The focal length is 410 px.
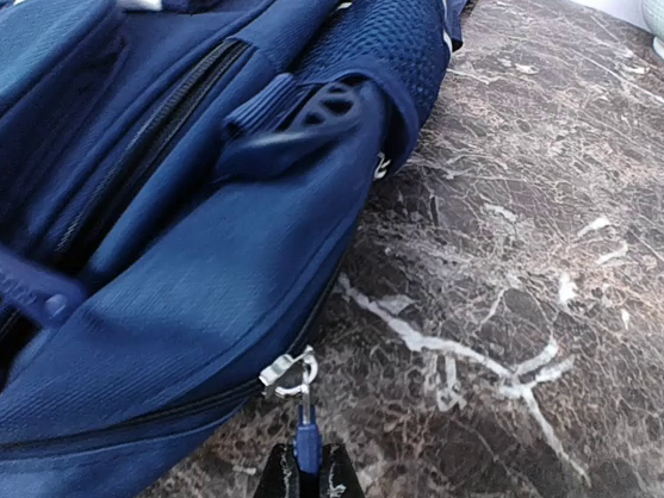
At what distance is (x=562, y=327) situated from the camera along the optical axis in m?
0.145

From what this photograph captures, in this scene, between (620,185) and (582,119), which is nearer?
(620,185)

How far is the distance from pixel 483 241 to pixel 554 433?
8.5 centimetres

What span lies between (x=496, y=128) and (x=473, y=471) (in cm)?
17.2

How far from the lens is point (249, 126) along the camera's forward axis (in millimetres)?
89

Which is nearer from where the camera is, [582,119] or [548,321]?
[548,321]

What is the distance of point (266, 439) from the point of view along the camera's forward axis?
0.440 ft

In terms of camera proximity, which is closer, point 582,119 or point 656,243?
point 656,243

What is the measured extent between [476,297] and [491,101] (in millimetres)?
129

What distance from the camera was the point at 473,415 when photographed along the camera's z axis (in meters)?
0.132

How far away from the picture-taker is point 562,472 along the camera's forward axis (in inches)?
4.55

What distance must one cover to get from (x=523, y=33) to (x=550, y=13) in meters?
0.063

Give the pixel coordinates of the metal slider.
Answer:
[295, 375]

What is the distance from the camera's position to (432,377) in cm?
14.1

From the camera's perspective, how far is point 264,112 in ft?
0.297

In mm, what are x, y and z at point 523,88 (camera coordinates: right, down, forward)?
(122, -100, 226)

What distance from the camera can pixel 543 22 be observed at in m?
0.275

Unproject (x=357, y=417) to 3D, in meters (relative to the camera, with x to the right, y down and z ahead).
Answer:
(0.009, 0.059, 0.136)
